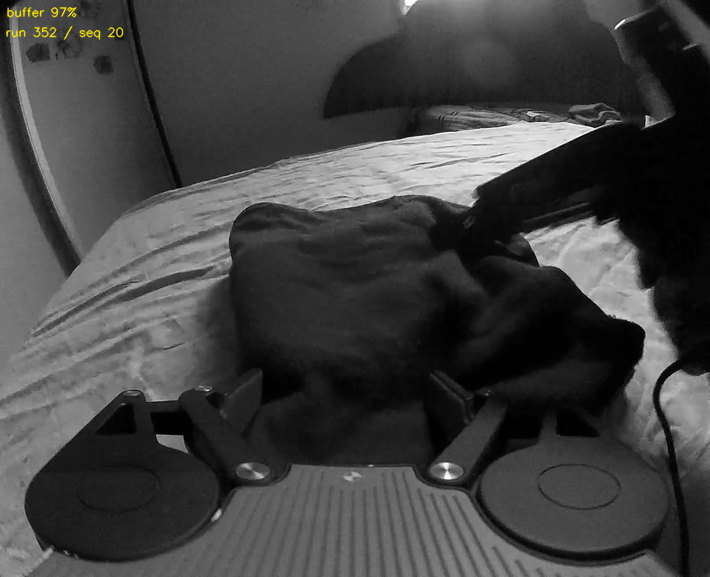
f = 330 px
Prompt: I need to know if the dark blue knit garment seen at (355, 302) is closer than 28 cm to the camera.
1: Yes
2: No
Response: 1

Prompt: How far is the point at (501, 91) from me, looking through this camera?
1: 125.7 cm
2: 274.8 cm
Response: 1

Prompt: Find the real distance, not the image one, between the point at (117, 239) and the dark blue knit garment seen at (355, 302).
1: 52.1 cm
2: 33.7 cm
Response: 1

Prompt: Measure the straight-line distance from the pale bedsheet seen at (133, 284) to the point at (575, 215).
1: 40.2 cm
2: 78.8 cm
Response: 1

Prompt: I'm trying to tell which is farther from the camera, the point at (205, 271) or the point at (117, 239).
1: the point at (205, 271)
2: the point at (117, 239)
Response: 2

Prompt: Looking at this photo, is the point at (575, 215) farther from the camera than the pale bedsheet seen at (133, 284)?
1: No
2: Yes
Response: 1

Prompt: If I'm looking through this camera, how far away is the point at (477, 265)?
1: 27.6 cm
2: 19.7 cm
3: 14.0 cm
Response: 2

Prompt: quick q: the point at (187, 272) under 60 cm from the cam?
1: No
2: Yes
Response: 2

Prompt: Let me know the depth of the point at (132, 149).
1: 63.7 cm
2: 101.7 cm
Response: 2

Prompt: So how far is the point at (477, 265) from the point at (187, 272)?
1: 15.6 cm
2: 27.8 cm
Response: 2

